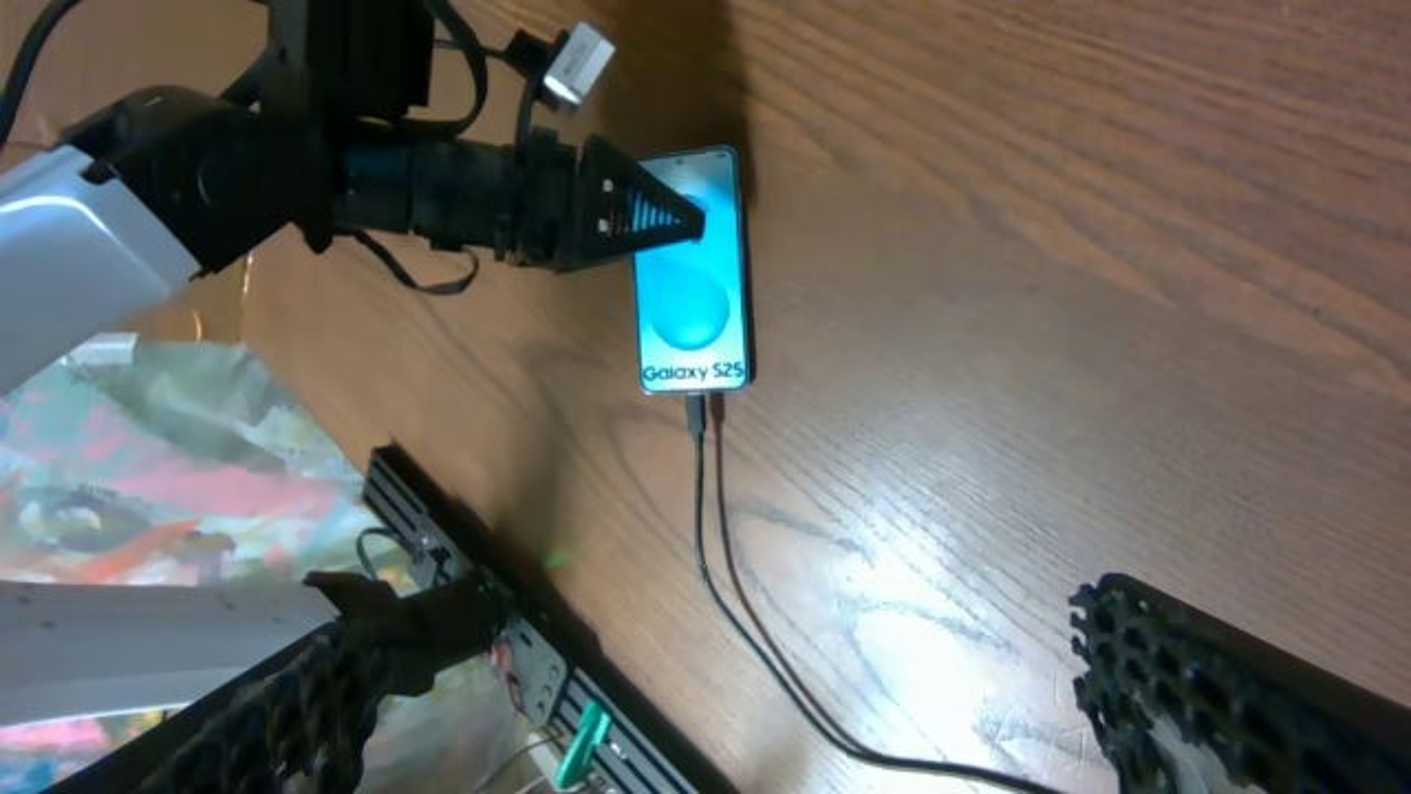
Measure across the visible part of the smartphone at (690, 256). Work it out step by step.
Actual size ≈ 14.6 cm
Opposite edges: (684, 153), (698, 390)
Size in the image = √((698 − 684)² + (390 − 153)²) = 237 px
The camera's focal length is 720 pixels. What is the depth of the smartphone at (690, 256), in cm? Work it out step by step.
Depth = focal length × actual size / size in the image = 720 × 14.6 / 237 = 44.4 cm
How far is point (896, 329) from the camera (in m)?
0.38
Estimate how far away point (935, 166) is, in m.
0.36
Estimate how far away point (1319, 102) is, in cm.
27.2
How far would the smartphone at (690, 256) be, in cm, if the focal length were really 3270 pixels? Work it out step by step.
Depth = focal length × actual size / size in the image = 3270 × 14.6 / 237 = 201.4 cm
